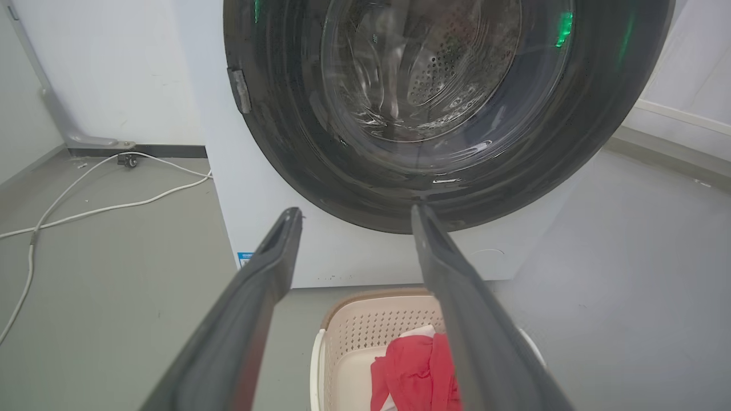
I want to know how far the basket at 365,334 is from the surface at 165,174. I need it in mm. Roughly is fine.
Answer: Just about 874 mm.
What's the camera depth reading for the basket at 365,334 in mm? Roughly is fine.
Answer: The depth is 507 mm.
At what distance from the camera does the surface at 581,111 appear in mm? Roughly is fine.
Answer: Roughly 373 mm.
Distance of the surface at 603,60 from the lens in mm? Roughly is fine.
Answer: 336 mm or so.
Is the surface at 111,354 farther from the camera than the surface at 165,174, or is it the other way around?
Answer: It's the surface at 165,174.
